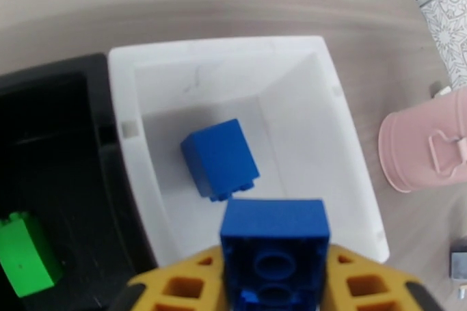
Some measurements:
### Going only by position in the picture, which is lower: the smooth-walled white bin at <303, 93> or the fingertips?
the fingertips

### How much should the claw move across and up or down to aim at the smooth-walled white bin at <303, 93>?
2.0 centimetres right and 1.9 centimetres up

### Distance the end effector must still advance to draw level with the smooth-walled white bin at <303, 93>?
10.5 centimetres

